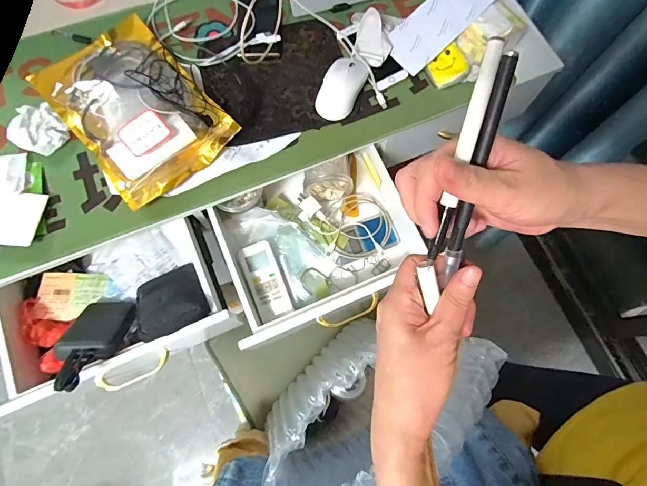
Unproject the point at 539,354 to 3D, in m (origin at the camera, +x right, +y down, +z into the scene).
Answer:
(0.757, 0.390, 1.297)

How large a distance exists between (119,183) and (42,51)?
0.316 metres

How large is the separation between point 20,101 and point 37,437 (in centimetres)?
102.3

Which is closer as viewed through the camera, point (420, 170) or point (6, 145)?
point (420, 170)

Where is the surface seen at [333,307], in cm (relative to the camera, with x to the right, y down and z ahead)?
(1.6, 9.5, 55.8)

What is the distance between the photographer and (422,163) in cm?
21.6

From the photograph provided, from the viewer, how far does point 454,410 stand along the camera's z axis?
1.235 ft

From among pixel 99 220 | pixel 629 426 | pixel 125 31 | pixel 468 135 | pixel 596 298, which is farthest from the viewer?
pixel 596 298

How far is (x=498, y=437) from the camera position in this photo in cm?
42.2

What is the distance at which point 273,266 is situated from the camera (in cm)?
62.0

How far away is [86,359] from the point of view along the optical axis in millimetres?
512

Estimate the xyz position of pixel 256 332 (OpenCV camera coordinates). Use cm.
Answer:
(-9.5, 12.9, 54.9)

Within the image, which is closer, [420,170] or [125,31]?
[420,170]

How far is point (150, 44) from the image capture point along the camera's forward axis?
639 mm

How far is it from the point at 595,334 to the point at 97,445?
1.591 metres

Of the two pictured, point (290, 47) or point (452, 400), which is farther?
point (290, 47)

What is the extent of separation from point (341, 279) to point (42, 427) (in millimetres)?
1102

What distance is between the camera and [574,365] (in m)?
1.246

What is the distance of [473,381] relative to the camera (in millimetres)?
388

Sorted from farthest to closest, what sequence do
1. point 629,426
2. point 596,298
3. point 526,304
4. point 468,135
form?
1. point 526,304
2. point 596,298
3. point 629,426
4. point 468,135

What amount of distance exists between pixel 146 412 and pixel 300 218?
962mm

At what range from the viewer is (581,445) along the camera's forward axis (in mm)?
377

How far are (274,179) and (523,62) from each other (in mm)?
469
